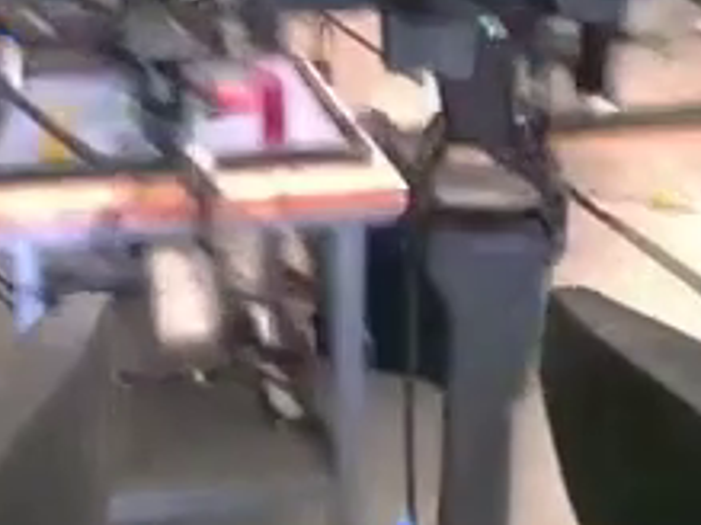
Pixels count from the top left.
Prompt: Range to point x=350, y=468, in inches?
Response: 86.7 inches

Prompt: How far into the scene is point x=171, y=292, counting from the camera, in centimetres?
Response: 258.7 centimetres

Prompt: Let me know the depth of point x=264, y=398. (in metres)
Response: 2.421 metres

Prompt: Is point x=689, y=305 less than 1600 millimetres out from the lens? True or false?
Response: false

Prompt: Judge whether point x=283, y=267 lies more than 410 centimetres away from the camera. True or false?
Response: false

